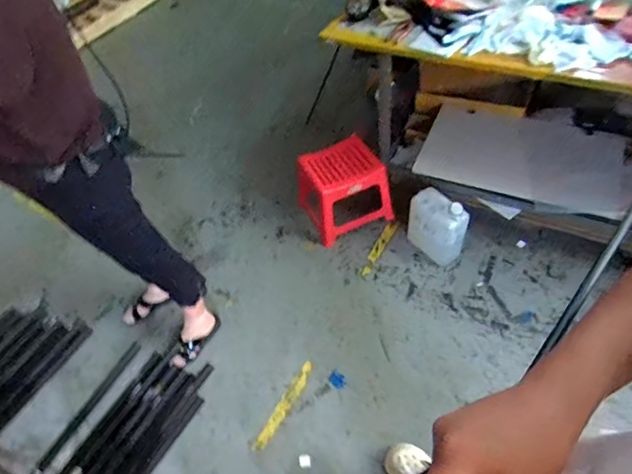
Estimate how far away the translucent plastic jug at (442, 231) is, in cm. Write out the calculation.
Endpoints: (437, 190), (437, 264)
True span ≈ 26.5 cm
Span in the image = 264 - 190 = 74 px
Focal length ≈ 450 px
Depth = focal length × true span / span in the image = 450 × 26.5 / 74 = 161.1 cm
